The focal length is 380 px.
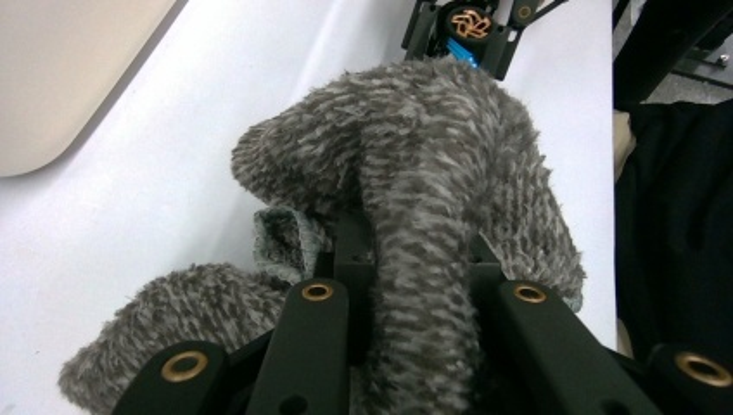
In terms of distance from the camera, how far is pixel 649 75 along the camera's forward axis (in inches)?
17.33

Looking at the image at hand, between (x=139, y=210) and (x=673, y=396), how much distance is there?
8.23 inches

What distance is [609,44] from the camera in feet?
0.81

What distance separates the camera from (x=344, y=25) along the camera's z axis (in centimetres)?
23.8

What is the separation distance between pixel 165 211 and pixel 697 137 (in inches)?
15.41

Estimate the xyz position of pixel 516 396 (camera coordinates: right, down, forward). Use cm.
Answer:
(2.5, 3.2, 6.3)

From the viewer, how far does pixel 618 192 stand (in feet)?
1.00

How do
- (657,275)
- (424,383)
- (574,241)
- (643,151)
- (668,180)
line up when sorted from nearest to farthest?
(424,383)
(574,241)
(657,275)
(668,180)
(643,151)

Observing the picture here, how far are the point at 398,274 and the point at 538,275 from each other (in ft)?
0.14

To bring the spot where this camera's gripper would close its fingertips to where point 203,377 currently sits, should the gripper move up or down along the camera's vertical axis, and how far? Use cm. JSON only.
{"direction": "down", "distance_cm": 1.7}

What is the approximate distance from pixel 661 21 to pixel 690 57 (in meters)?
1.00

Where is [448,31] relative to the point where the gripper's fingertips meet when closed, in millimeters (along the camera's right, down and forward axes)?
(27, -86, 54)

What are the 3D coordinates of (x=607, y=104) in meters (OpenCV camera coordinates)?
(0.149, -0.064, 0.230)

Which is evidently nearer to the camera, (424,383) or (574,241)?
(424,383)

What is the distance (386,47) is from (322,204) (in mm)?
171

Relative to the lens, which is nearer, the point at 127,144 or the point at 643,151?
the point at 127,144

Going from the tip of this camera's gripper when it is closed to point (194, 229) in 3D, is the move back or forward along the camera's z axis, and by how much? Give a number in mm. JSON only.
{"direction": "forward", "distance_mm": 72}

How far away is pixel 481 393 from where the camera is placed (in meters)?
0.07

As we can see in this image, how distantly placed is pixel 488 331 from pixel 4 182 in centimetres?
23.9

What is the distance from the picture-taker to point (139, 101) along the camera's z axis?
0.21m

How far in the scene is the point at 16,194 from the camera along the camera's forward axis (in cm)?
18.6

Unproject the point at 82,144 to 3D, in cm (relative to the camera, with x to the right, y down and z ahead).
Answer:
(-15.1, -3.4, 19.8)

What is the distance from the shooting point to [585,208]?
20.5 centimetres

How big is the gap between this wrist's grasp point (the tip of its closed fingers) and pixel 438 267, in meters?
0.04

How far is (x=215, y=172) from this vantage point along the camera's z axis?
0.20 m

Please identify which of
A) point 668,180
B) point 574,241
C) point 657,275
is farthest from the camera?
point 668,180

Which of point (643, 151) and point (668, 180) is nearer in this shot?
point (668, 180)
